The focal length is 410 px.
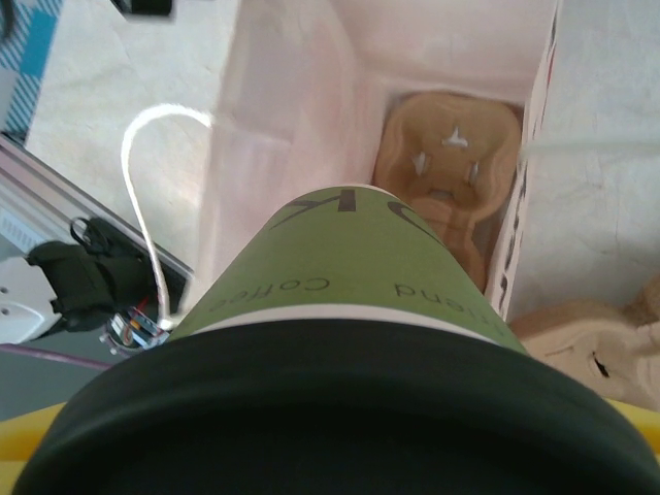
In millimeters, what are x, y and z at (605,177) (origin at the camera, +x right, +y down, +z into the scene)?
(228, -58, 326)

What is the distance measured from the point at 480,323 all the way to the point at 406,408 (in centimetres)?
2.9

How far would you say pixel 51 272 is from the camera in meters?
0.366

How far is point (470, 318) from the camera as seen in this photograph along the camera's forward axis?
0.074 m

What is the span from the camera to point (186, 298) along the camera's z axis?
0.483 meters

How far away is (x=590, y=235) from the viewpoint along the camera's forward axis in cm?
33.5

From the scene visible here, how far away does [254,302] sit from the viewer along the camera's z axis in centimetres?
7.2

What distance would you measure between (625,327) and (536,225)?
0.114 m

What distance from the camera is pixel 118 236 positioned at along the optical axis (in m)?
0.502

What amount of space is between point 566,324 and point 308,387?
28.0 cm

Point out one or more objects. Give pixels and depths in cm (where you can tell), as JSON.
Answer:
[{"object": "brown pulp carrier", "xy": [449, 175]}, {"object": "takeout coffee", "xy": [351, 279], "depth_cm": 7.6}]

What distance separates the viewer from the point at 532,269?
0.353 m

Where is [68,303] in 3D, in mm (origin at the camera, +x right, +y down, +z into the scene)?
(-232, 50, 364)

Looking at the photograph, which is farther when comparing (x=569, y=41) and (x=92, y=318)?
(x=92, y=318)

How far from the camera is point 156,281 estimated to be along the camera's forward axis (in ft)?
1.602

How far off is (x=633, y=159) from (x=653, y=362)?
16.2 centimetres

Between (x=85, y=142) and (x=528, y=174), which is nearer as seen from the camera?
(x=528, y=174)

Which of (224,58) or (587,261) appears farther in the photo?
(224,58)
